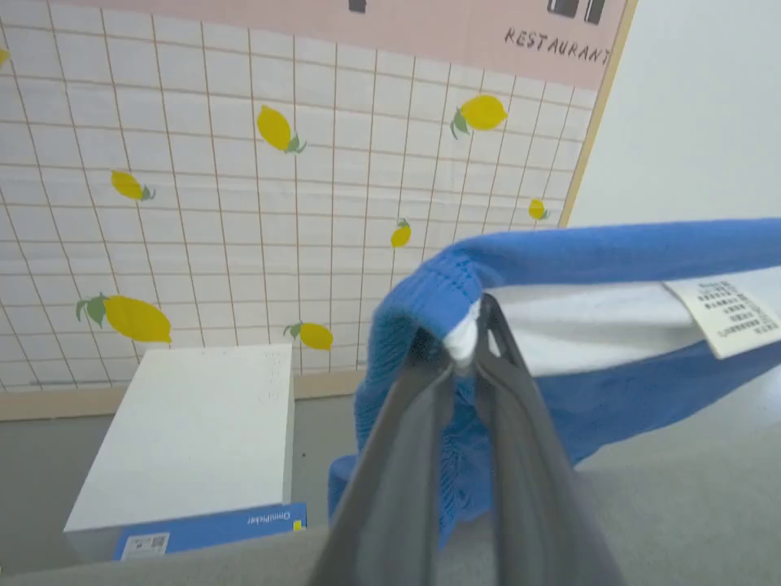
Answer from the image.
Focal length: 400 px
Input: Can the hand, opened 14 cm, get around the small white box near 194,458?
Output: No.
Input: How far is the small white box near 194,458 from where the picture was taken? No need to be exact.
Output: ~48 cm.
